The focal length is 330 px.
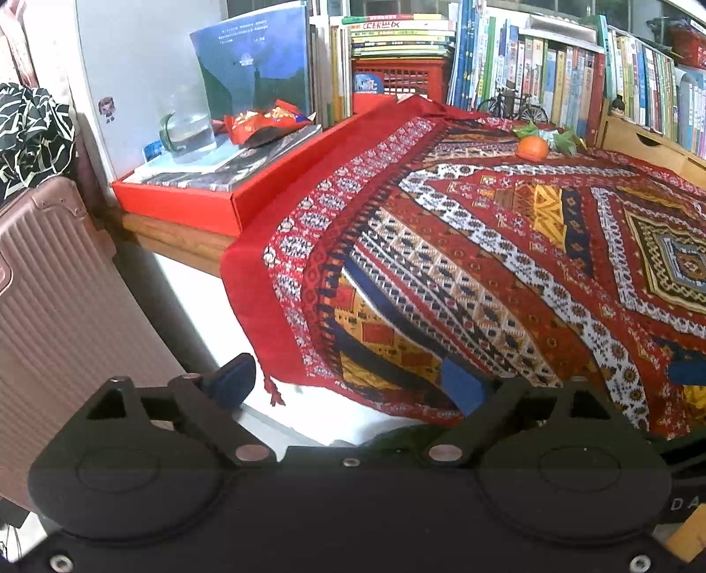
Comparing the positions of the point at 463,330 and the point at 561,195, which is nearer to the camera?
the point at 463,330

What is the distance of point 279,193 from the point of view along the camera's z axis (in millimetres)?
358

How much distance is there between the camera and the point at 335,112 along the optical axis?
65.3cm

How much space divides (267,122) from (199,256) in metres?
0.21

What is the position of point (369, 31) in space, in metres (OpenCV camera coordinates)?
(0.043, -0.560, 0.598)

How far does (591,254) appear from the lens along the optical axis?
0.28 metres

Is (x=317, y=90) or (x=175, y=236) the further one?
(x=317, y=90)

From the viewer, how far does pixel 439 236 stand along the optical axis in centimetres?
30.6

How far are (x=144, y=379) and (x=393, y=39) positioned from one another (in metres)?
0.86

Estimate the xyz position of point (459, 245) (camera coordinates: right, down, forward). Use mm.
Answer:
(102, -30, 295)

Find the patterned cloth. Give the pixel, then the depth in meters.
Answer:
(508, 265), 0.271 meters

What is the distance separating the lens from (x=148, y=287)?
0.54m

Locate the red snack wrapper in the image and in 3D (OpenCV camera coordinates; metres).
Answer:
[265,126], at (-0.119, -0.212, 0.417)

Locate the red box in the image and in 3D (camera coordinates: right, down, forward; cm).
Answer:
(185,205), at (-19.0, -8.3, 34.1)

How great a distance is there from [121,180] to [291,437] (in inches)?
28.21

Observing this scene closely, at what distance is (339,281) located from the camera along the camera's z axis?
27.0 centimetres

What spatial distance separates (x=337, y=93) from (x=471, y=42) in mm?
320

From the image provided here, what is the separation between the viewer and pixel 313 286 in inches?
10.81

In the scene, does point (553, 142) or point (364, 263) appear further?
point (553, 142)

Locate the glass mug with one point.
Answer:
[188, 137]

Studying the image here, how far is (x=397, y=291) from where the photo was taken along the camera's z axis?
259mm
